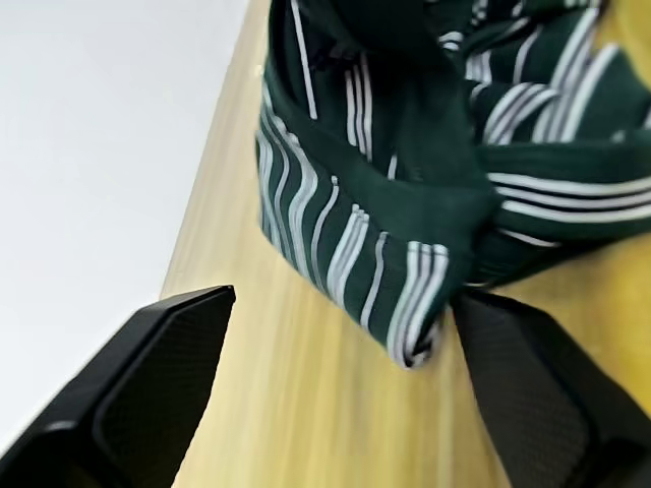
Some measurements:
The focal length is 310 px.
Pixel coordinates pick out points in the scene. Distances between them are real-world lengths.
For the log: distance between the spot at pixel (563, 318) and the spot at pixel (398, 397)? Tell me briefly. Close to 6.6 cm.
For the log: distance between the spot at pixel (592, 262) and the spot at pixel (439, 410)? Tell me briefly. Close to 6.9 cm.
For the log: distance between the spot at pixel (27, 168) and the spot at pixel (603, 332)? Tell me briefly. Close to 79.3 cm.
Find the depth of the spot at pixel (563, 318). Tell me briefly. Depth: 9.4 cm.
